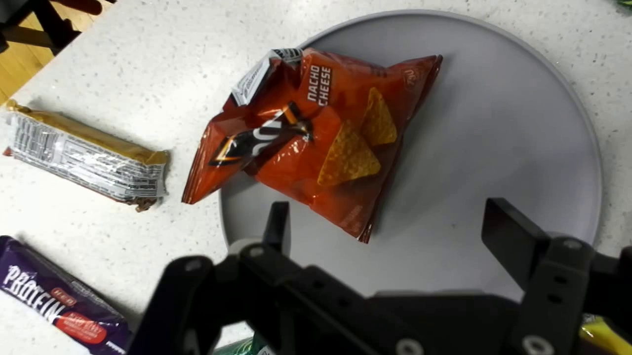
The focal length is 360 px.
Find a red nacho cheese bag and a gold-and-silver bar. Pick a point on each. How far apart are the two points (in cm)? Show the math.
Red nacho cheese bag: pixel (311, 143), depth ≈ 20.7 cm
Gold-and-silver bar: pixel (89, 153), depth ≈ 25.9 cm
Offset in the image plane ≈ 16.1 cm
Depth offset = 25.9 − 20.7 = 5.2 cm
Straight-line distance = √(offset in the image plane² + depth offset²) = √(16.1² + 5.2²) = 16.9 cm
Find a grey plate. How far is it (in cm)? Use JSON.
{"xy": [493, 147], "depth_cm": 25.4}
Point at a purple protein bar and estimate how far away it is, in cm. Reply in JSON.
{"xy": [59, 298], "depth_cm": 29.1}
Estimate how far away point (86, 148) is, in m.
0.259
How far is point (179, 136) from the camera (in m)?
0.276
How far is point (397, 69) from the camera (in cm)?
21.2
